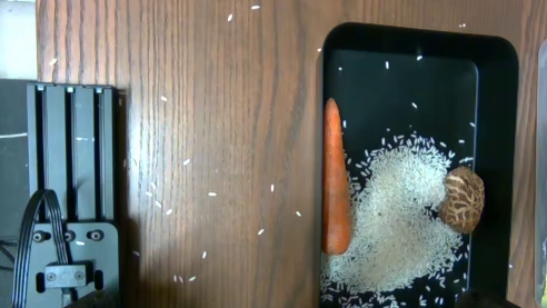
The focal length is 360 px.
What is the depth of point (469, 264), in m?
0.37
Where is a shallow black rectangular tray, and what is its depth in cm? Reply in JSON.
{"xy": [458, 81], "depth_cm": 35.1}
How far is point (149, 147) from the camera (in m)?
0.30
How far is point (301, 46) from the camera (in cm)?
31.8
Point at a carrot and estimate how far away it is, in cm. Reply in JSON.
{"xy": [337, 215], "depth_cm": 30.9}
